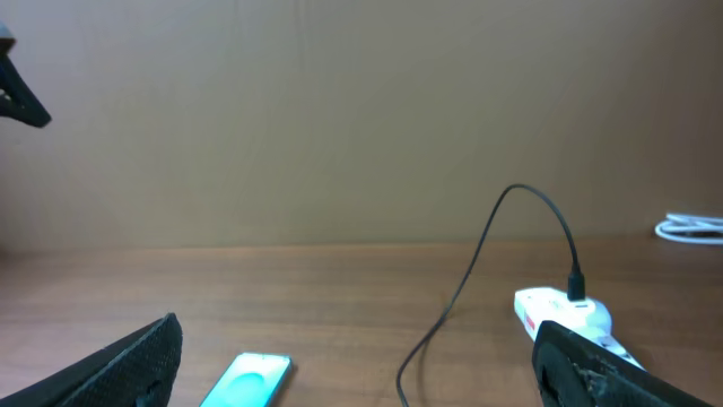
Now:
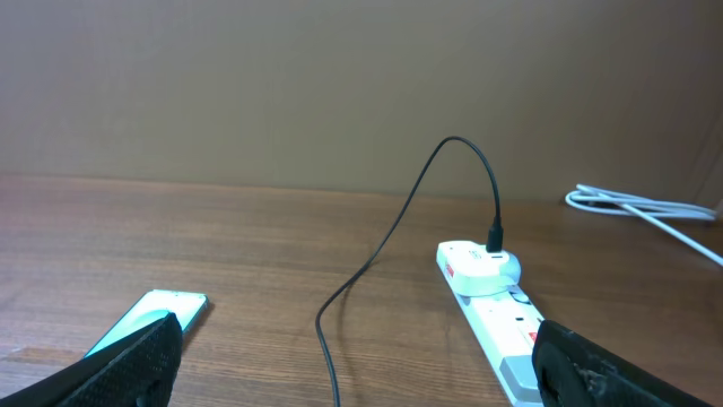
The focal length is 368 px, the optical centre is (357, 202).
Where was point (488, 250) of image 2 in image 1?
[570, 299]
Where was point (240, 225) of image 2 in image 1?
[314, 285]
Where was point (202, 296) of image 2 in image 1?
[286, 359]
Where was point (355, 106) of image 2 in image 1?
[413, 161]
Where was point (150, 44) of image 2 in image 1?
[229, 129]
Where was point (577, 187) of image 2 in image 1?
[668, 216]
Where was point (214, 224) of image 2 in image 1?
[291, 285]
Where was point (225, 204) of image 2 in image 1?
[299, 264]
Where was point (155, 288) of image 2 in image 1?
[243, 352]
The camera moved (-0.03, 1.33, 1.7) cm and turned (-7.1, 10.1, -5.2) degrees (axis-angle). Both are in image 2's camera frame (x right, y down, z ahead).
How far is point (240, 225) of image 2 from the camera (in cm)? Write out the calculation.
In image 1: (314, 285)
Lens distortion: small
Without the rotation = (314, 285) rotated by (7.1, -10.1, 5.2) degrees = (242, 233)
Parallax in y = 233 − 225 = 8 px, too small to triangulate
Depth ≈ 52.6 cm
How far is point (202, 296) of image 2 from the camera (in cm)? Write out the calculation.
In image 1: (286, 359)
Lens distortion: small
Without the rotation = (286, 359) rotated by (7.1, -10.1, 5.2) degrees = (208, 304)
Parallax in y = 304 − 296 = 8 px, too small to triangulate
Depth ≈ 37.0 cm
